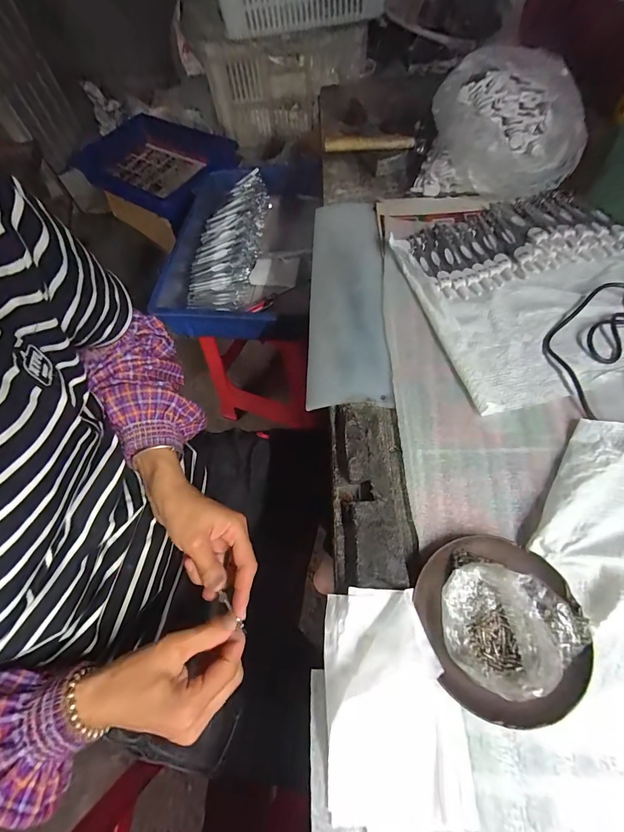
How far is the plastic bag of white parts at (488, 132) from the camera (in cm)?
48.1
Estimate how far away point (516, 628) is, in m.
0.232
